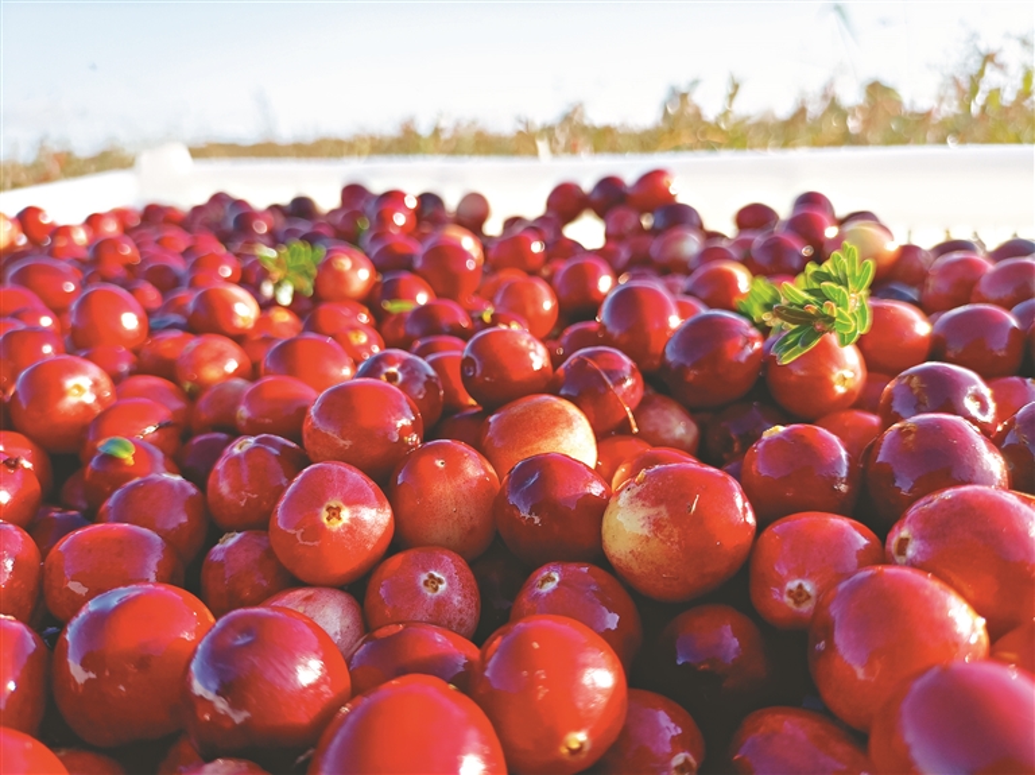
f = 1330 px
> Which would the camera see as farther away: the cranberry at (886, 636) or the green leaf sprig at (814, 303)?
The green leaf sprig.
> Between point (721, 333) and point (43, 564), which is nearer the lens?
Point (43, 564).
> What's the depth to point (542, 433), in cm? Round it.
19 cm.
